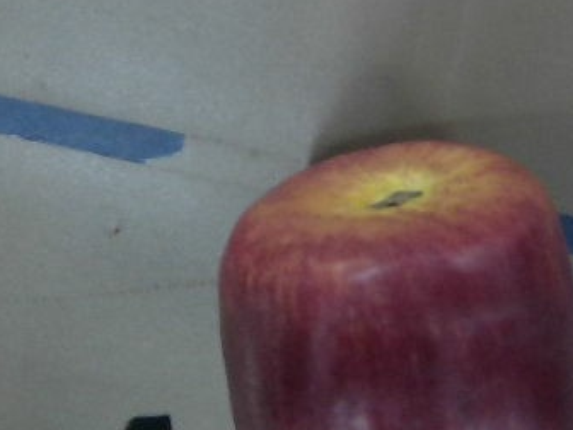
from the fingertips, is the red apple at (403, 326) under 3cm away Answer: No.
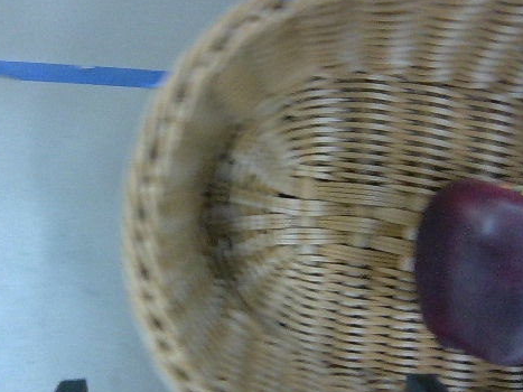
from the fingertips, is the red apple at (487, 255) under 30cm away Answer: Yes.
